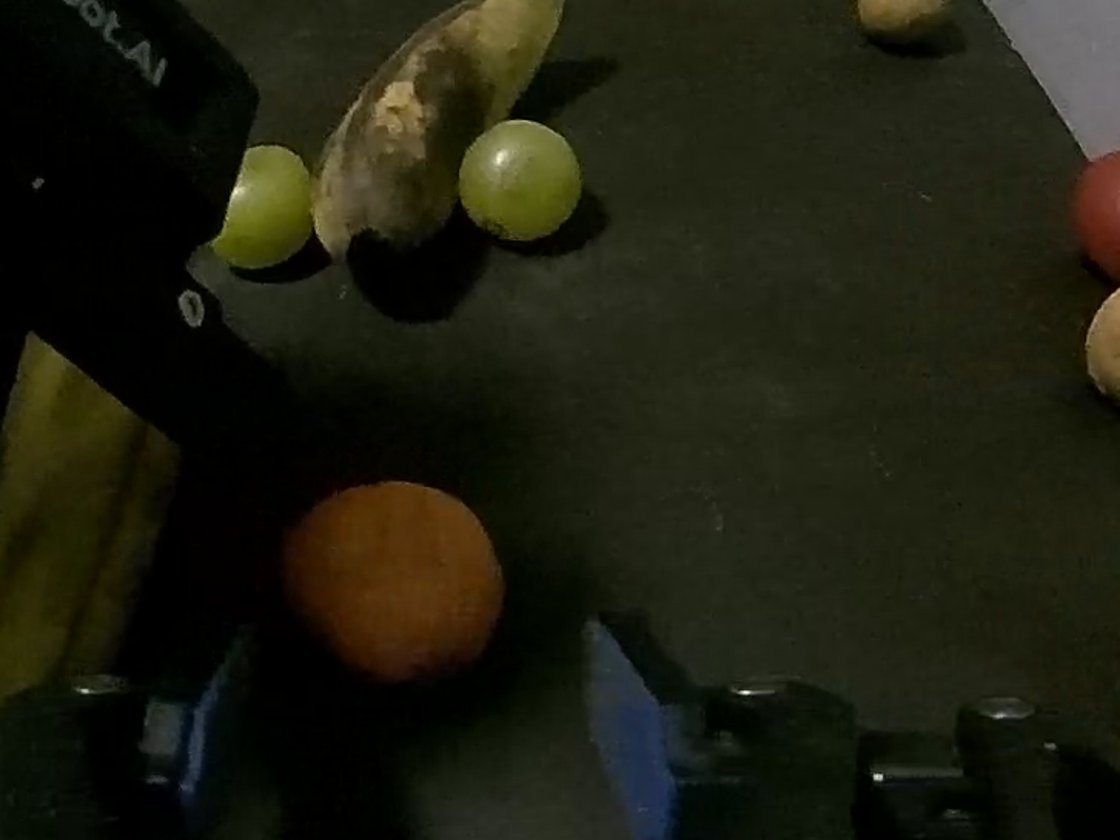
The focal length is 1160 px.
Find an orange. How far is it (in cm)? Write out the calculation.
Location: (395, 578)
Endpoints: (282, 583), (504, 583)
Span in the image = 504 - 282 = 222 px
True span ≈ 3.3 cm
Distance = focal length · true span / span in the image = 1160 · 3.3 / 222 = 17.2 cm
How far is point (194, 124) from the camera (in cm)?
12.1
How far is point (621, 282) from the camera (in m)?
0.240
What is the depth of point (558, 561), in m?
0.191
